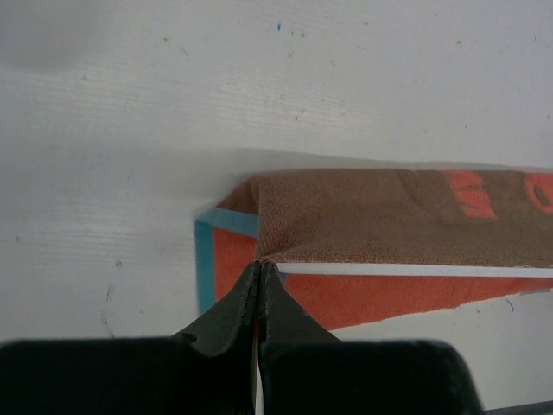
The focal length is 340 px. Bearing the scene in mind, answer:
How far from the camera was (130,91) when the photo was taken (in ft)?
0.707

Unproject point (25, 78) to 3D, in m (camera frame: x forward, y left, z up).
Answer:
(0.198, 0.152, 0.078)

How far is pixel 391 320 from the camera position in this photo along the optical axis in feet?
1.045

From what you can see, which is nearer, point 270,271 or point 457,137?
point 270,271

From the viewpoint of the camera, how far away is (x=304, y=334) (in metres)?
0.075

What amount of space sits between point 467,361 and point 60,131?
0.432 metres

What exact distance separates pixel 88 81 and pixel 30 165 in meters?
0.063

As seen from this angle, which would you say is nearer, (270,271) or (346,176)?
(270,271)

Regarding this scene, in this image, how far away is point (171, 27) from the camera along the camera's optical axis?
0.215 meters

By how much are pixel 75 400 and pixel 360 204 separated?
9.54 inches

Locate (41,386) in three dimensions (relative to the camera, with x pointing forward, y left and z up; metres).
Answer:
(0.030, 0.022, -0.016)

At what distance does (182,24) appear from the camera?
217mm

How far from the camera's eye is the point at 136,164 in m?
0.226

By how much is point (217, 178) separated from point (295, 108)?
0.077 meters

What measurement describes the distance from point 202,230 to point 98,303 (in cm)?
8.8

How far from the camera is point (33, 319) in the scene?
0.226 metres

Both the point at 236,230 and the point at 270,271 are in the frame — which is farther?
the point at 236,230

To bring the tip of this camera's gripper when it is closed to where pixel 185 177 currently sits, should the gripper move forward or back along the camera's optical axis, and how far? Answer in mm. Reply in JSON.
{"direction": "forward", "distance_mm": 88}

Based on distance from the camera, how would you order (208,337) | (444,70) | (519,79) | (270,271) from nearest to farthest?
(208,337)
(270,271)
(444,70)
(519,79)

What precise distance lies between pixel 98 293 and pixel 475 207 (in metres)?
0.314

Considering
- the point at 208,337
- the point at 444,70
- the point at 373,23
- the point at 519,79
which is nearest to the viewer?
the point at 208,337

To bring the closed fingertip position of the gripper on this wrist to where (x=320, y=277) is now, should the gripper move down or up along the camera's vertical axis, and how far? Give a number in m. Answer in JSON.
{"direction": "down", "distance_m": 0.031}

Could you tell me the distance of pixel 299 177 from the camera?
254mm

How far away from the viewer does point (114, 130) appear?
21.7cm

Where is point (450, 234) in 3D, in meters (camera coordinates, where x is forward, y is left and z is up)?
(0.260, -0.131, -0.019)

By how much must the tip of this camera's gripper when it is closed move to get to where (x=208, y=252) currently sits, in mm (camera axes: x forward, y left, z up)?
(103, 46, -7)

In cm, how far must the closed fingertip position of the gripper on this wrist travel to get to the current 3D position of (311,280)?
13.4
